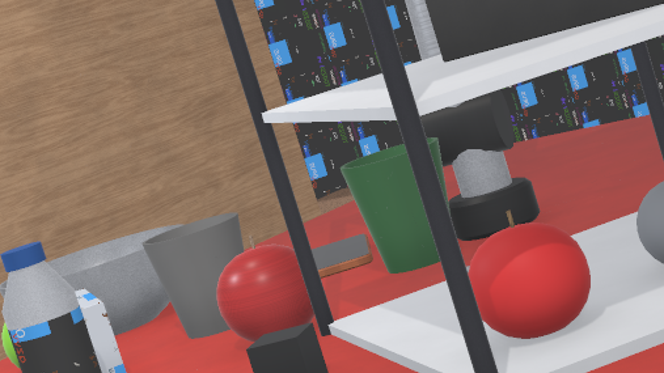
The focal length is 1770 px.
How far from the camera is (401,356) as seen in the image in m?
1.119

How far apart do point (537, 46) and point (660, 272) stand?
0.169m

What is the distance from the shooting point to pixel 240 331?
1.319 meters

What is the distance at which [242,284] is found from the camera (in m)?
1.304

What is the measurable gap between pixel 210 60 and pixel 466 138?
828mm

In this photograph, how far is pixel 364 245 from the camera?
1.620 m

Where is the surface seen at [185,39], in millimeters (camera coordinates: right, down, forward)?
(-186, -186, 2248)

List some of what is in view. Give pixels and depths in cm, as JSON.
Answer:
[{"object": "cup", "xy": [394, 206], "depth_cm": 144.4}]

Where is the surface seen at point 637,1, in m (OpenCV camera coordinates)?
(0.192, -0.116, 1.115)

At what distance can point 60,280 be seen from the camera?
126.7 centimetres

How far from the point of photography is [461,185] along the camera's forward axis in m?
1.522

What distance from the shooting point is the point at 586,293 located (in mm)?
1036

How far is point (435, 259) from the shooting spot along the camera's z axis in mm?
1457

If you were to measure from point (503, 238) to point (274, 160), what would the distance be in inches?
11.40
